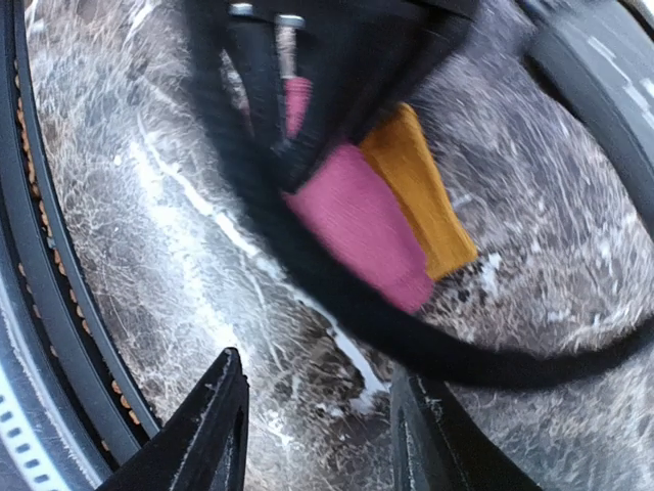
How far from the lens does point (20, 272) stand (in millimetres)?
146

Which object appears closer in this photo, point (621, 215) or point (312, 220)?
point (312, 220)

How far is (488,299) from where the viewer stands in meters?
0.146

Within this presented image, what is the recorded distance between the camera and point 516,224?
148 mm

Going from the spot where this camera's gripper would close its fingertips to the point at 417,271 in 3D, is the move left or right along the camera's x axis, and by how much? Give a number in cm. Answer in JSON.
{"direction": "right", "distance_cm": 3.2}

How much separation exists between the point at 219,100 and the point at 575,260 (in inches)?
7.69

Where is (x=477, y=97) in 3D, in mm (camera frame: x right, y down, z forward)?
(80, -74, 152)

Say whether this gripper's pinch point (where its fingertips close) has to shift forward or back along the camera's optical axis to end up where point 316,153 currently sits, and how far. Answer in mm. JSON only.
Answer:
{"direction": "forward", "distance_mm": 23}

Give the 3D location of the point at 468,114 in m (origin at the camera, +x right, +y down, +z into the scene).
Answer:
(0.074, -0.064, 0.151)

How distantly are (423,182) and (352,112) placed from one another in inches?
2.20

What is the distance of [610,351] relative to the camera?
145 mm

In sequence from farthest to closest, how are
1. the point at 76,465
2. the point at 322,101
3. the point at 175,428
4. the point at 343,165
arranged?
1. the point at 76,465
2. the point at 343,165
3. the point at 322,101
4. the point at 175,428

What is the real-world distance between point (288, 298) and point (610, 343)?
7.13 inches

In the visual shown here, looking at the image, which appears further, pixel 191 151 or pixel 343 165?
pixel 191 151

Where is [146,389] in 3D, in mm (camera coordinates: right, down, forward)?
(-80, 67, 143)

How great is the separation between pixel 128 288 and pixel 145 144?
0.069 meters

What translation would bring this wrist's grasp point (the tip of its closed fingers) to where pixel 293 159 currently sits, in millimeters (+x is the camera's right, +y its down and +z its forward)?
(-8, -58, 29)

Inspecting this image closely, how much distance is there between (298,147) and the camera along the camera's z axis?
105mm

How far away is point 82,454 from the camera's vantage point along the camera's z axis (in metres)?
0.138

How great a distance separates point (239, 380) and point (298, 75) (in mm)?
100

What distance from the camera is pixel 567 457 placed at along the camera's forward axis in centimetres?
14.1

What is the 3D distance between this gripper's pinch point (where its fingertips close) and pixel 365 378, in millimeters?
72

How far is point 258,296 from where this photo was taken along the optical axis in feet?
0.479

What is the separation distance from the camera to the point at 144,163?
5.87 inches

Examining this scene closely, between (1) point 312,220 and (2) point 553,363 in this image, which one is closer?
(1) point 312,220

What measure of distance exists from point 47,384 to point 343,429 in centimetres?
15.8

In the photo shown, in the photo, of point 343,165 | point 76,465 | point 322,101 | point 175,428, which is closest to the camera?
point 175,428
